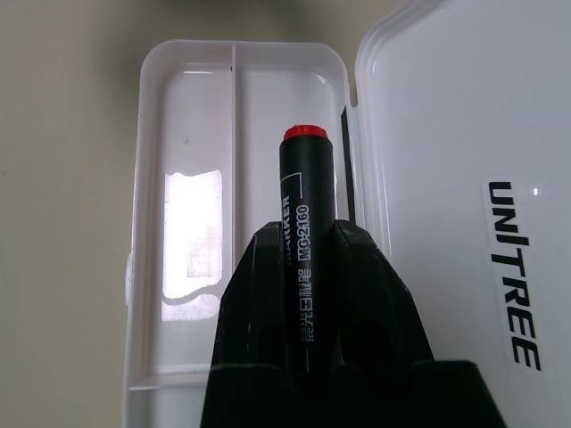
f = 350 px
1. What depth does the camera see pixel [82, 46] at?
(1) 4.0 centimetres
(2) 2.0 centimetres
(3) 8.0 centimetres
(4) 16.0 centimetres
(4)
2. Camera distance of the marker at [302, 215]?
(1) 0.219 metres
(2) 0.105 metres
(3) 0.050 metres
(2)
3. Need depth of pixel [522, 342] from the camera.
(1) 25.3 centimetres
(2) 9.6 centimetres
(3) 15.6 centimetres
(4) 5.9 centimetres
(2)
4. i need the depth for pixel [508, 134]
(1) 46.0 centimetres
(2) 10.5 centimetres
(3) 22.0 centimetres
(2)
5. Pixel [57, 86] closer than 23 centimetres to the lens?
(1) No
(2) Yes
(2)
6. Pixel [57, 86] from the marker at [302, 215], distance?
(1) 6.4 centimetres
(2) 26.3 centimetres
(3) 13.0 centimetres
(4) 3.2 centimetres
(3)
